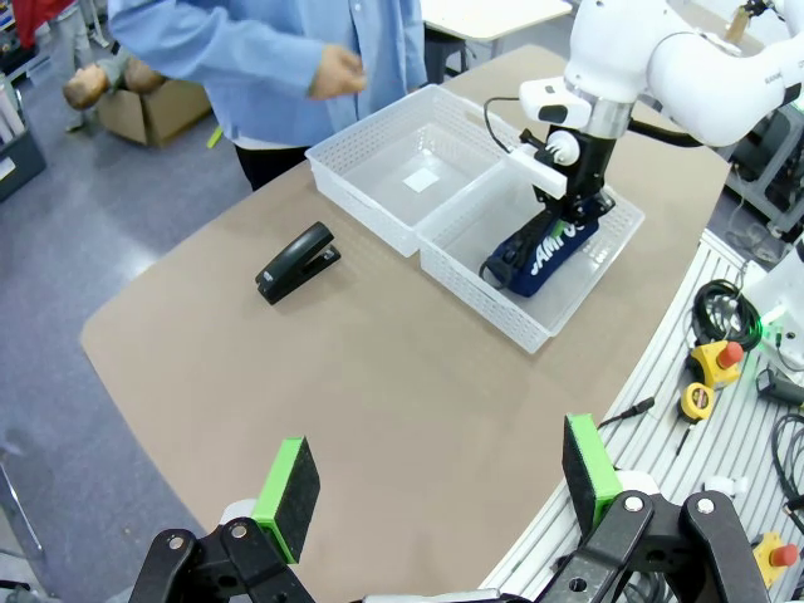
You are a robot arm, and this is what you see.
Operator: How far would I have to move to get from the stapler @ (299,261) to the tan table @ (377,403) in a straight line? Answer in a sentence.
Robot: distance from the stapler @ (299,261) to the tan table @ (377,403) is roughly 202 mm
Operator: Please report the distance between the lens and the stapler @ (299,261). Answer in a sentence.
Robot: The picture puts the stapler @ (299,261) at a depth of 563 mm.
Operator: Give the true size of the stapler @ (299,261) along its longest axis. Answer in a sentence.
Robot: Tip to tip, the stapler @ (299,261) measures about 119 mm.
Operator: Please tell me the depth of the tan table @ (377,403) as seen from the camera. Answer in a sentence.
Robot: The depth of the tan table @ (377,403) is 520 mm.
